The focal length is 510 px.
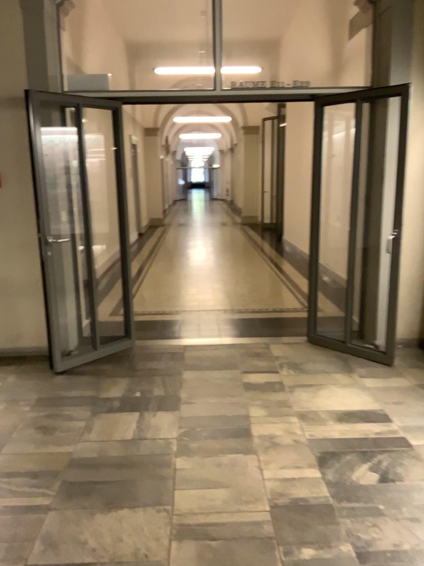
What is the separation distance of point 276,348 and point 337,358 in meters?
0.53

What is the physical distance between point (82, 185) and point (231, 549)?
9.49 ft

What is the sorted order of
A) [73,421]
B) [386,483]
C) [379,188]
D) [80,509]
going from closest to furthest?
[80,509] → [386,483] → [73,421] → [379,188]

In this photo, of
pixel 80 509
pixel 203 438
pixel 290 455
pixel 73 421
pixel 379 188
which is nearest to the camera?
pixel 80 509

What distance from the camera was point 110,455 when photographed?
9.12ft

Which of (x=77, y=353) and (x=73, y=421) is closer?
(x=73, y=421)

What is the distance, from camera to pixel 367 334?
14.6 ft

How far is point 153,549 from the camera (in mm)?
2094

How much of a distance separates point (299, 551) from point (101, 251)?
10.8 feet

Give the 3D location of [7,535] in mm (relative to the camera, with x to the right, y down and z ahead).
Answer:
(-885, 1089, 2183)

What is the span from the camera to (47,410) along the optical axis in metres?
3.32

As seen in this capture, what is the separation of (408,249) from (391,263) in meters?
0.19

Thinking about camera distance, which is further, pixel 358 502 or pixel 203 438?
pixel 203 438

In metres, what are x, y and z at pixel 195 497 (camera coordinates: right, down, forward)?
(-0.08, 1.02, 2.41)

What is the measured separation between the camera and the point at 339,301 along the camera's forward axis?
4.88 metres

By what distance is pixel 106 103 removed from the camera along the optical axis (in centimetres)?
405

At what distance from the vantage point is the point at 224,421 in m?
3.14

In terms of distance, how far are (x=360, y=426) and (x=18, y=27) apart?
3781 mm

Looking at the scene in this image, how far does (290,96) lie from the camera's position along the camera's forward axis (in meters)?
4.25

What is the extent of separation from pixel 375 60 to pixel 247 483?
11.1 ft

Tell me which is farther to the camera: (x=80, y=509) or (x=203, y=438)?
(x=203, y=438)

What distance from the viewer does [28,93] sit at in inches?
146

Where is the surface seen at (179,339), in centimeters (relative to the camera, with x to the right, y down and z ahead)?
(-30, 51, 460)
